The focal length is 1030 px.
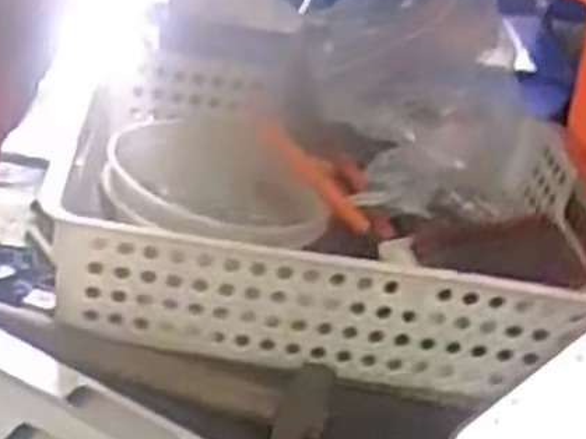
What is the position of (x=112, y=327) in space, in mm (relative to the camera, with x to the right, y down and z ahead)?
(-102, 62, 573)

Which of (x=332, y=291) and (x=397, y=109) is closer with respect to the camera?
(x=332, y=291)

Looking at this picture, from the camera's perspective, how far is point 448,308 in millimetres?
573

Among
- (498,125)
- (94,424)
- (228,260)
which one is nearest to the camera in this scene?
(94,424)

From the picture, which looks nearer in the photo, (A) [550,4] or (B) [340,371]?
(B) [340,371]

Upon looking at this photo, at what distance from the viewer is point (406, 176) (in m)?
0.654

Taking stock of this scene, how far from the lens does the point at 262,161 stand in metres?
0.676

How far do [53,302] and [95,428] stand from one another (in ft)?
0.405

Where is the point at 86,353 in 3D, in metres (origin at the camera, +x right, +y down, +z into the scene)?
(-0.114, 0.074, 0.558)

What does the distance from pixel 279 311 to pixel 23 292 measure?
0.501 ft

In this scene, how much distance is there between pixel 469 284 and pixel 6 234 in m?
0.292

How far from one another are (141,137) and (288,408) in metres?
0.224

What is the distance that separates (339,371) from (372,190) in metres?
0.125

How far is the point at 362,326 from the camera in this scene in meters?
0.578

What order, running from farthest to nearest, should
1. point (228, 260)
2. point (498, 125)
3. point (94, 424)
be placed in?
point (498, 125), point (228, 260), point (94, 424)

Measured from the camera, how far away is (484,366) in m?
0.593

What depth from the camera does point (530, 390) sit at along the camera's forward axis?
55.6cm

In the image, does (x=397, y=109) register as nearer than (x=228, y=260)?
No

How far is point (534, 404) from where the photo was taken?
1.808 ft

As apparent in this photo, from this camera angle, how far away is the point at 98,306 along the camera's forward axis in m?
0.565

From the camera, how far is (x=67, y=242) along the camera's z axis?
54.2 centimetres

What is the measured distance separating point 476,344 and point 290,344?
0.102 m

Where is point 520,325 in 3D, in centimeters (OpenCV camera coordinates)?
(12.2, 5.8, 58.1)
